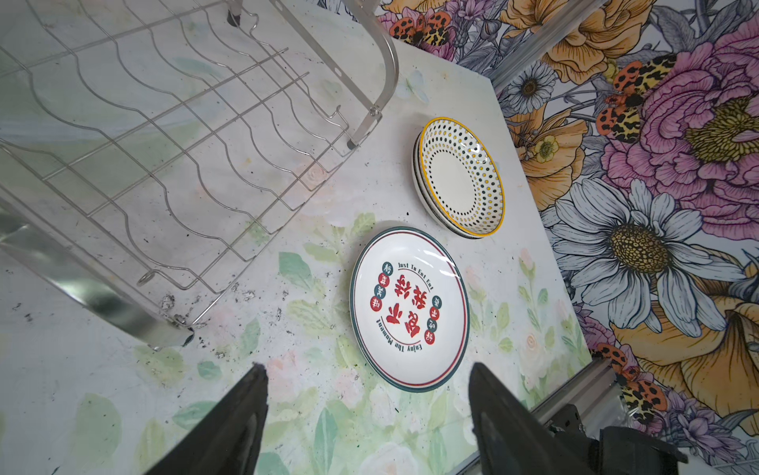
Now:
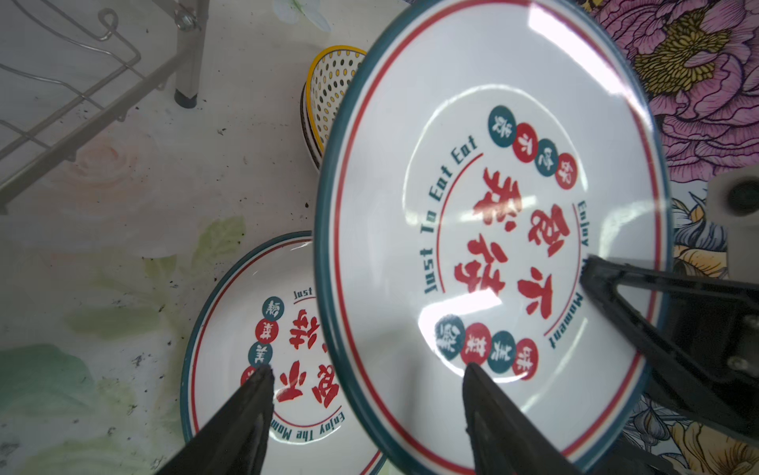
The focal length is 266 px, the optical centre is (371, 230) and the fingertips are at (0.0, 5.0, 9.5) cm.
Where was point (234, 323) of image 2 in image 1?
[369, 271]
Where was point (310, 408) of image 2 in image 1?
[403, 333]
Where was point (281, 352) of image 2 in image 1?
[390, 295]
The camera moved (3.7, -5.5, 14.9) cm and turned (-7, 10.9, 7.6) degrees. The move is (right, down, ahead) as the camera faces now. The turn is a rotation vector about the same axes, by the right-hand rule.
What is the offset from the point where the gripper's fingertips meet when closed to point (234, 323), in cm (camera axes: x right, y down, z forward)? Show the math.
Match in image 1: (369, 271)
Lens distortion: small
Corrected for the turn = (369, 271) rotated by (7, -10.9, -7.6) degrees = (321, 242)
Shift in x = 321 - 234 = 87 px
Pixels from centre = 321 - 371 = -50 px
Depth = (focal length * move right - pixels from centre * move ahead) / shift = (266 * 3.7 - (-50) * 14.9) / 87 = (984.2 - (-745)) / 87 = 1729.2 / 87 = 19.9 cm
Right of the camera: about -10.2 cm
Down from the camera: about 6.6 cm
From the fingertips = (right, down, depth) - fingertips = (-10.2, 6.6, 19.9) - (0.0, 5.0, 9.5) = (-10.2, 1.6, 10.4) cm
Is that point where the fingertips would close? no
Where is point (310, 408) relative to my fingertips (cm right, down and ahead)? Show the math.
Match in image 1: (403, 333)
Lens distortion: small
Corrected for the turn = (403, 333) rotated by (7, -10.9, -7.6) degrees = (363, 295)
Shift in y = 295 - 408 = -113 px
Pixels from centre = 295 - 230 = 65 px
Depth = (focal length * move down - pixels from centre * move ahead) / shift = (266 * (-5.5) - 65 * 14.9) / (-113) = (-1463 - 968.5) / (-113) = -2431.5 / (-113) = 21.5 cm
Right of the camera: about -4.9 cm
Down from the camera: about 13.5 cm
From the fingertips = (right, down, depth) - fingertips = (-4.9, 13.5, 21.5) - (0.0, 5.0, 9.5) = (-4.9, 8.5, 12.0) cm
Is that point where the fingertips would close? no
